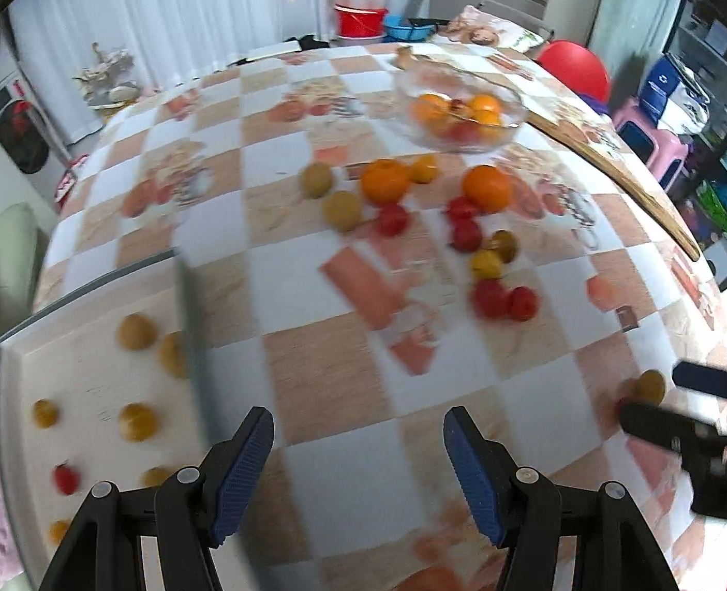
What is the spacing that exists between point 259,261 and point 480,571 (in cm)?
23.6

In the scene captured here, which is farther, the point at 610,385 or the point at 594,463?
the point at 610,385

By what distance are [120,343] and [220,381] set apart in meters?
0.085

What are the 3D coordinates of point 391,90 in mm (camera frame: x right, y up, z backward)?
(33, 242, -319)

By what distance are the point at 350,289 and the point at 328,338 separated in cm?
3.4

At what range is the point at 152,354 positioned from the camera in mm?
168

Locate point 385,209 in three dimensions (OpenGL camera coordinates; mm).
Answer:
(14, 57, -206)

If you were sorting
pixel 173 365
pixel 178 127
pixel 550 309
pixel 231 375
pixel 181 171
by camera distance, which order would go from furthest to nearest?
pixel 178 127 → pixel 181 171 → pixel 550 309 → pixel 231 375 → pixel 173 365

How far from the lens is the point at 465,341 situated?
0.592 ft

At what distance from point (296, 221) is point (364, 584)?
0.234 metres

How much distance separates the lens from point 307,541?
128 millimetres

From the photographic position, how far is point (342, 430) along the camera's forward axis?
0.514 ft

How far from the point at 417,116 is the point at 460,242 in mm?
126

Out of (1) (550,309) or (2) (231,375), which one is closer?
(2) (231,375)

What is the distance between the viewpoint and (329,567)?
121 millimetres

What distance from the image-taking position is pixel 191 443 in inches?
5.76

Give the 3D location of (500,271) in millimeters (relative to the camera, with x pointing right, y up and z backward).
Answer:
(86, 16, -187)

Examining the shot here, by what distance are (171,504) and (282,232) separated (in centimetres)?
18.9

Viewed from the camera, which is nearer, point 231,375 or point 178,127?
point 231,375

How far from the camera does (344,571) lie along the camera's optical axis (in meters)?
0.120

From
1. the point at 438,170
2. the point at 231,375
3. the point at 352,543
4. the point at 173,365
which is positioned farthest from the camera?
the point at 438,170

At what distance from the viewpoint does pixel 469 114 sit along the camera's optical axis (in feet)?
0.828

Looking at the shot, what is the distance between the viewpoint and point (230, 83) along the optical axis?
1.140 feet
